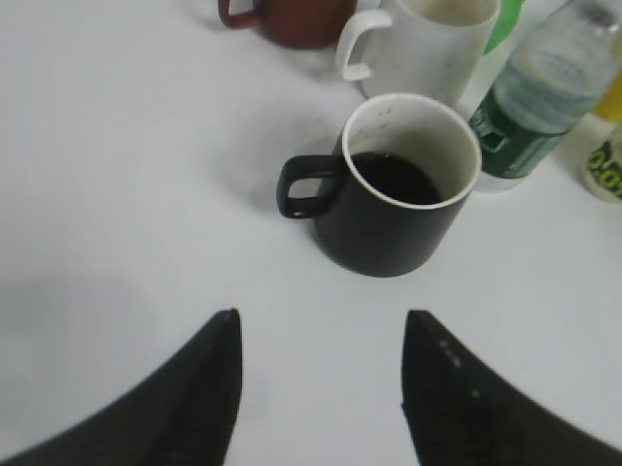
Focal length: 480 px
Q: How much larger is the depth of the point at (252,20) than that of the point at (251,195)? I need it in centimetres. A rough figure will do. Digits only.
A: 6
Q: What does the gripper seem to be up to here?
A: It seems to be approaching a mug on the table, perhaps to pick it up.
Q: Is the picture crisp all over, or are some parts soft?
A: Somewhat soft, with blurry gripper fingers.
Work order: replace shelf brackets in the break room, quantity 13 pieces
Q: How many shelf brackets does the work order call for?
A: 13 pieces
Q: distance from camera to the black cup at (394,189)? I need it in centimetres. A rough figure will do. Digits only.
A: 32
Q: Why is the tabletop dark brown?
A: It isn't; the tabletop is white.
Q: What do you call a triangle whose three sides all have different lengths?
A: It is called a scalene triangle.
